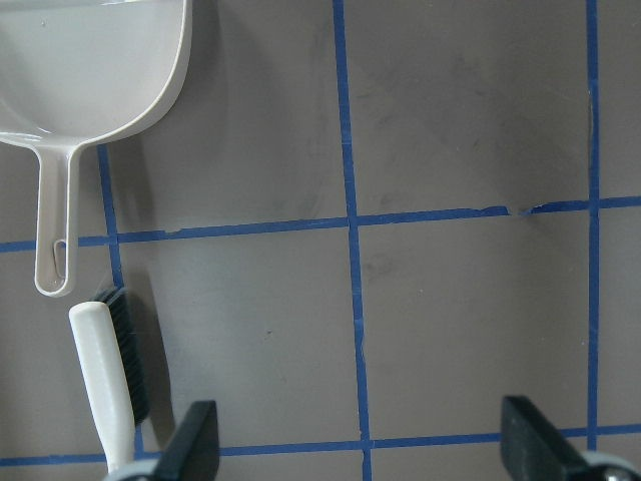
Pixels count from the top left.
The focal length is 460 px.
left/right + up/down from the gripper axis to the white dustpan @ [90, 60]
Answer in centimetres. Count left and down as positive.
23.9, -20.5
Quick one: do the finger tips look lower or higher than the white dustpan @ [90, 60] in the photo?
lower
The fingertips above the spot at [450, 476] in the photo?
yes
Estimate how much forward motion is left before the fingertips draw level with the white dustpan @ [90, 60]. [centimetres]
30.9
